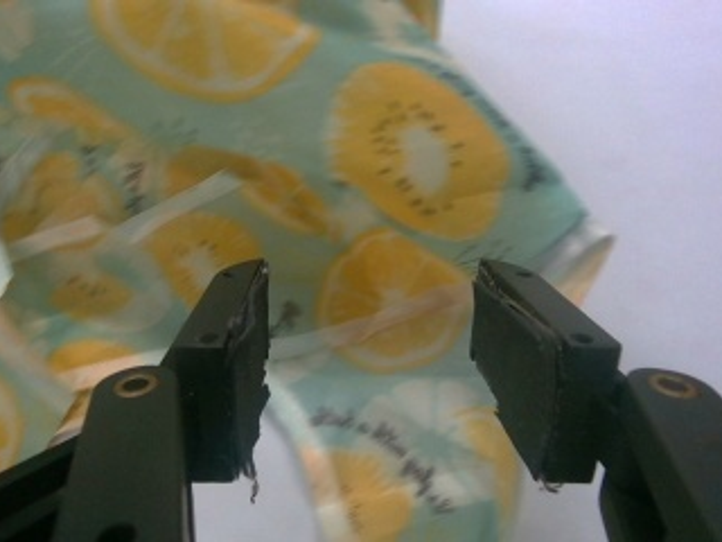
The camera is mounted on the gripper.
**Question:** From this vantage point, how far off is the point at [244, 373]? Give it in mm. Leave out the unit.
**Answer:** 80

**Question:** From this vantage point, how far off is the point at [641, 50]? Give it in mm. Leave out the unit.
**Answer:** 251

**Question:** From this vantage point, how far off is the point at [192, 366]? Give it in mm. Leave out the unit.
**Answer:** 72

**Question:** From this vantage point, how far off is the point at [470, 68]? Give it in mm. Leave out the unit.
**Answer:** 259

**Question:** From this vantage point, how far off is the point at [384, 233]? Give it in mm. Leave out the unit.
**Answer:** 130

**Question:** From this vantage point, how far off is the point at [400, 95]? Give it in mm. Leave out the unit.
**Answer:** 123

